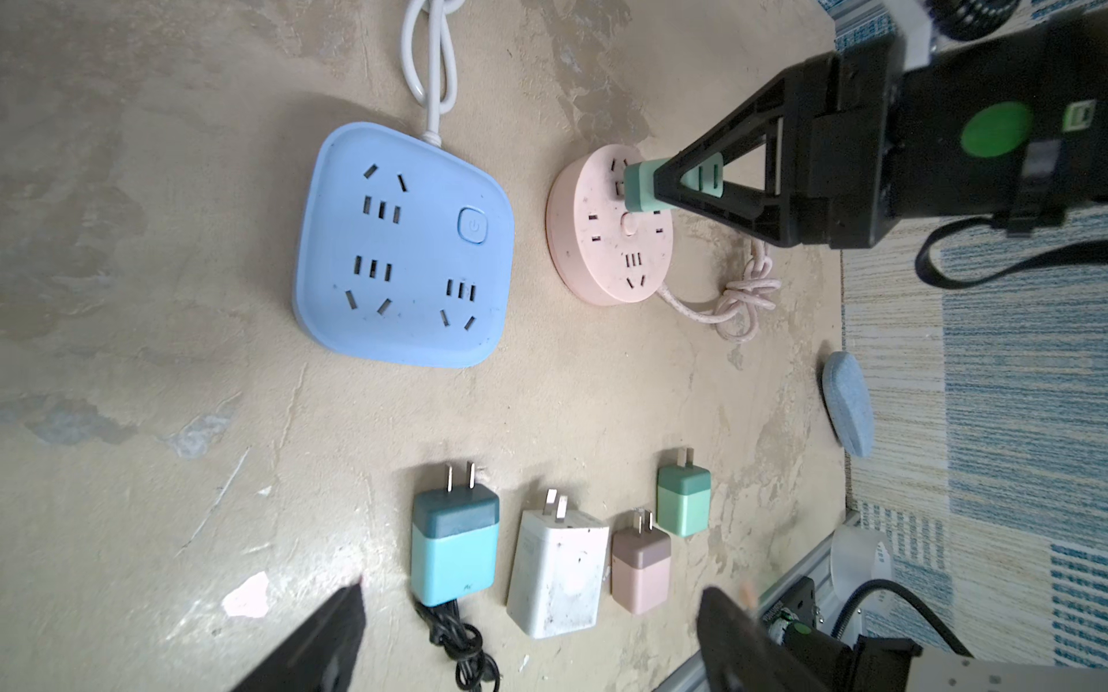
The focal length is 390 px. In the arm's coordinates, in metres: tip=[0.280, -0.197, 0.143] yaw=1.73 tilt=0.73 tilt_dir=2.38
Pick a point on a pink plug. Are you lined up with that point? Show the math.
Pink plug: at (641, 563)
Spot straight below the gripper: (391, 432)
Error right in the image ~ 0.168 m
Error up in the image ~ -0.114 m
Image right, in the arm's axes = (cos(yaw), sin(yaw)) = (cos(1.73), sin(1.73)) = (-0.159, 0.987)
Image up, in the arm's axes = (-sin(yaw), cos(yaw)) = (-0.987, -0.159)
Move = error right * image right + error up * image up = 0.168 * (-0.159, 0.987) + (-0.114) * (-0.987, -0.159) = (0.086, 0.184) m
Goal = tip + move = (0.280, -0.197) + (0.086, 0.184) = (0.366, -0.013) m
Length of the move = sqrt(0.086**2 + 0.184**2) = 0.203 m
Lined up (within 0.02 m)? 0.203 >= 0.02, so no
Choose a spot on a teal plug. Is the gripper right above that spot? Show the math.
Teal plug: at (455, 542)
Spot straight below the gripper: (391, 432)
Error right in the image ~ 0.024 m
Error up in the image ~ -0.052 m
Image right, in the arm's axes = (cos(yaw), sin(yaw)) = (cos(1.73), sin(1.73)) = (-0.159, 0.987)
Image up, in the arm's axes = (-sin(yaw), cos(yaw)) = (-0.987, -0.159)
Move = error right * image right + error up * image up = 0.024 * (-0.159, 0.987) + (-0.052) * (-0.987, -0.159) = (0.048, 0.032) m
Goal = tip + move = (0.280, -0.197) + (0.048, 0.032) = (0.328, -0.165) m
Length of the move = sqrt(0.048**2 + 0.032**2) = 0.058 m
Lined up (within 0.02 m)? 0.058 >= 0.02, so no
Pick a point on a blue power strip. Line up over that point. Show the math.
Blue power strip: at (407, 245)
Spot straight below the gripper: (391, 432)
Error right in the image ~ -0.001 m
Error up in the image ~ 0.084 m
Image right, in the arm's axes = (cos(yaw), sin(yaw)) = (cos(1.73), sin(1.73)) = (-0.159, 0.987)
Image up, in the arm's axes = (-sin(yaw), cos(yaw)) = (-0.987, -0.159)
Move = error right * image right + error up * image up = -0.001 * (-0.159, 0.987) + 0.084 * (-0.987, -0.159) = (-0.083, -0.014) m
Goal = tip + move = (0.280, -0.197) + (-0.083, -0.014) = (0.197, -0.211) m
Length of the move = sqrt((-0.083)**2 + (-0.014)**2) = 0.084 m
Already lined up (within 0.02 m)? 0.084 >= 0.02, so no
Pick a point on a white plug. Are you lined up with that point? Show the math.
White plug: at (557, 570)
Spot straight below the gripper: (391, 432)
Error right in the image ~ 0.085 m
Error up in the image ~ -0.084 m
Image right, in the arm's axes = (cos(yaw), sin(yaw)) = (cos(1.73), sin(1.73)) = (-0.159, 0.987)
Image up, in the arm's axes = (-sin(yaw), cos(yaw)) = (-0.987, -0.159)
Move = error right * image right + error up * image up = 0.085 * (-0.159, 0.987) + (-0.084) * (-0.987, -0.159) = (0.069, 0.097) m
Goal = tip + move = (0.280, -0.197) + (0.069, 0.097) = (0.349, -0.100) m
Length of the move = sqrt(0.069**2 + 0.097**2) = 0.119 m
Lined up (within 0.02 m)? 0.119 >= 0.02, so no
